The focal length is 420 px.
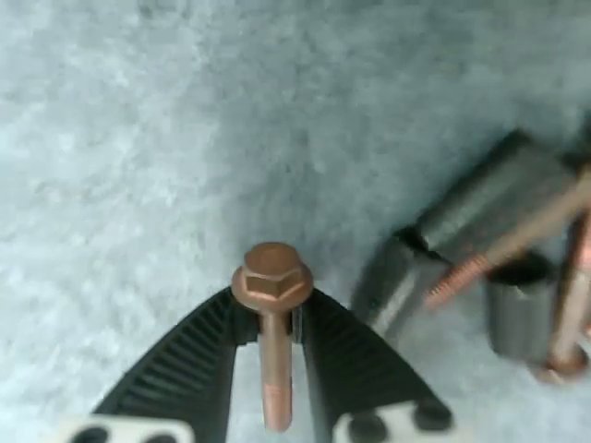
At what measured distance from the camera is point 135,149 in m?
0.11

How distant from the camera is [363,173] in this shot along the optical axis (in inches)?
4.39

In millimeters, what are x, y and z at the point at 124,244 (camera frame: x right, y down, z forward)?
(-50, 7, 124)

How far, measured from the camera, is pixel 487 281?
0.12 meters

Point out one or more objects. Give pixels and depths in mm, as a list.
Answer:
- copper bolt (272,278): 108 mm

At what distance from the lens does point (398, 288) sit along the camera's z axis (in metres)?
0.11

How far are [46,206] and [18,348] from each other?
6.5 centimetres

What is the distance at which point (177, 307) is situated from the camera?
0.14 meters

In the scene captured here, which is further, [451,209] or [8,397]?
[8,397]

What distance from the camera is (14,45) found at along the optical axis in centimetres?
9.3

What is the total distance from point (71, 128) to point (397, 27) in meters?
0.08

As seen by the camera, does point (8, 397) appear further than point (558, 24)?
Yes

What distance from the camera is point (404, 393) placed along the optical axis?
0.08m

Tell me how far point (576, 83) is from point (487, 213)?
0.122 ft

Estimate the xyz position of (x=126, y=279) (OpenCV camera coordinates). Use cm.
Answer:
(-5.3, 1.8, 13.1)

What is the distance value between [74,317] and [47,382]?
40 millimetres

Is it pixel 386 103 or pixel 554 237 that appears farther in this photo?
pixel 554 237

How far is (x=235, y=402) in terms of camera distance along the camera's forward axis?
0.17 metres
